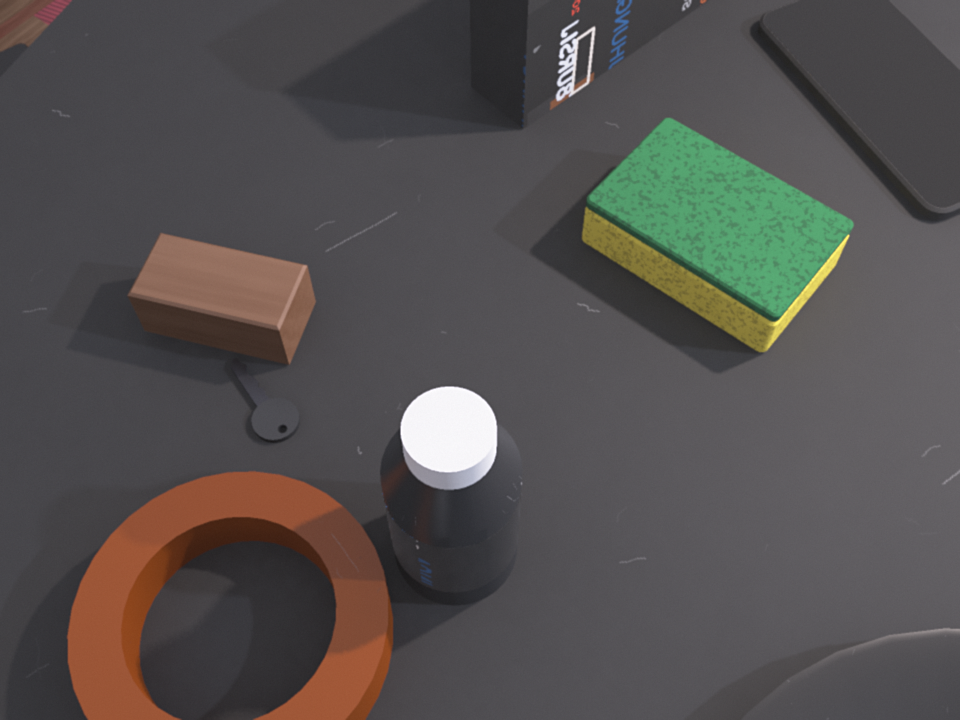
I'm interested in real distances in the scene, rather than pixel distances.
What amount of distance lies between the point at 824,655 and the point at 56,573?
292 millimetres

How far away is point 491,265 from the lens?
50.1 cm

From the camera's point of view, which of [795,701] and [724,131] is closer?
[795,701]

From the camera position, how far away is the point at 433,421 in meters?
0.349

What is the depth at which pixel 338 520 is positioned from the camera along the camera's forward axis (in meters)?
0.412

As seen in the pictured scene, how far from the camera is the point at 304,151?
53.7 centimetres

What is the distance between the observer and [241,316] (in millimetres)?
452

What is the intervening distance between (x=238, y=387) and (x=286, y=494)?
0.071 m

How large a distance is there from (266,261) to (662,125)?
7.41 inches

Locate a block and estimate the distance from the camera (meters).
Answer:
(223, 298), 0.457 meters

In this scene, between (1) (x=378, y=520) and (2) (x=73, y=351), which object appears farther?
(2) (x=73, y=351)

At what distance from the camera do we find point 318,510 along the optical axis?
414mm

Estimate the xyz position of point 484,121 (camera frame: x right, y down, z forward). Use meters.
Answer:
(0.002, -0.118, 0.546)

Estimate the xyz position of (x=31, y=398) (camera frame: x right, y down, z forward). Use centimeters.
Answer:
(-18.9, 1.6, 46.7)

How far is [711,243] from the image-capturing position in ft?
1.538

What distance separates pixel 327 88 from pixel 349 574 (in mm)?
268

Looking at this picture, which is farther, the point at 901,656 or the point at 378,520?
the point at 378,520

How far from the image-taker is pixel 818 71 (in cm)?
55.1
